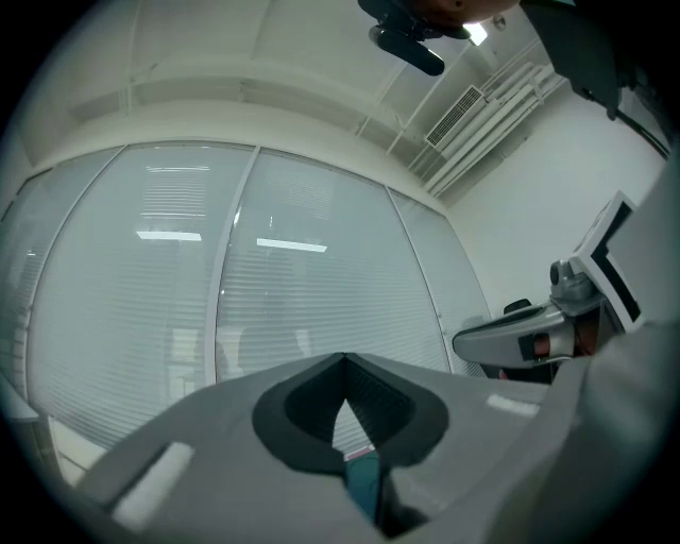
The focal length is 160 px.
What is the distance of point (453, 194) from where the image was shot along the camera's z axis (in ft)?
6.081

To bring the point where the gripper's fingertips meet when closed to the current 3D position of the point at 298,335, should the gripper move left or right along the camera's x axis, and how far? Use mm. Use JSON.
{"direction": "left", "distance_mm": 148}

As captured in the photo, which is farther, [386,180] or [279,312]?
[386,180]

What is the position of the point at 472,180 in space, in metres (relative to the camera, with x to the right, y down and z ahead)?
(1.751, -1.254, 1.616)

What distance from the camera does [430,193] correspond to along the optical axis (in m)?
1.872

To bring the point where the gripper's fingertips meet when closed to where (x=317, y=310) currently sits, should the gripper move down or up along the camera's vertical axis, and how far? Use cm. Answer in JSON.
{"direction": "down", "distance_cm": 7.9}

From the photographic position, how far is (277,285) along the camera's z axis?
530mm

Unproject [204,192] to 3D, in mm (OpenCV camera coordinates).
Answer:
(-605, -356, 534)

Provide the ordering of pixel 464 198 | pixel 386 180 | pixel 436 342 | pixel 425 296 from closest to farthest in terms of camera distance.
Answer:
pixel 436 342, pixel 425 296, pixel 386 180, pixel 464 198

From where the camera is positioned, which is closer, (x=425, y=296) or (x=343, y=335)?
(x=343, y=335)

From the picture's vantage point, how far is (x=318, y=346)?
49.5cm

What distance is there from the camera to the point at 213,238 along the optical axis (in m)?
0.483

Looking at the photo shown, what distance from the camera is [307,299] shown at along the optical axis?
55.6cm

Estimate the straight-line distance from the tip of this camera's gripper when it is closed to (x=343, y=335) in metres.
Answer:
0.475

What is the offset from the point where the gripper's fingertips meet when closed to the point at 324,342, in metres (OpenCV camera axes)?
(-0.065, 0.180, 0.401)

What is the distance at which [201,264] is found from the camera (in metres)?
0.431

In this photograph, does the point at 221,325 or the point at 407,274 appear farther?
the point at 407,274

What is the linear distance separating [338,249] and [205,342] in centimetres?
60.7

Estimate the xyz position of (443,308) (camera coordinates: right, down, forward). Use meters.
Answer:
(0.634, 0.221, 0.890)

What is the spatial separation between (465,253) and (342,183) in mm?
1549

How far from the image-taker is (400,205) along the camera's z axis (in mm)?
1239

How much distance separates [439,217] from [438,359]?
5.111 ft

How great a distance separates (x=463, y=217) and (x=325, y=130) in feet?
6.349

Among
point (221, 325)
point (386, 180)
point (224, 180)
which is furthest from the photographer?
point (386, 180)

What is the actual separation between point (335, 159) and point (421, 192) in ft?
3.793

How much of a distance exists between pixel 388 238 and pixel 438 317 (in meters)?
0.552

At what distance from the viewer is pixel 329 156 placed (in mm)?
1100
